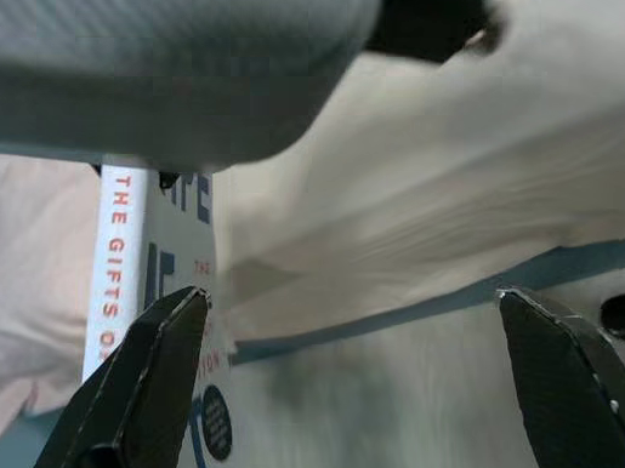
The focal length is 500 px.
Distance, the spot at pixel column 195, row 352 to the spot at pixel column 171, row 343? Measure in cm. Approx. 1.9cm
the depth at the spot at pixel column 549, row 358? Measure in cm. Approx. 8.9cm
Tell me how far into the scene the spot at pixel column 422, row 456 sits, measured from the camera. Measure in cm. Approx. 74.1cm
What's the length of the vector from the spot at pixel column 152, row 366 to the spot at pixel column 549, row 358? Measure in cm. Approx. 6.9cm
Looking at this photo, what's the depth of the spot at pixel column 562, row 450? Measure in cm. Approx. 8.2cm
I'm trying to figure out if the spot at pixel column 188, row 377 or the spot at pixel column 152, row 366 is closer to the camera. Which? The spot at pixel column 152, row 366
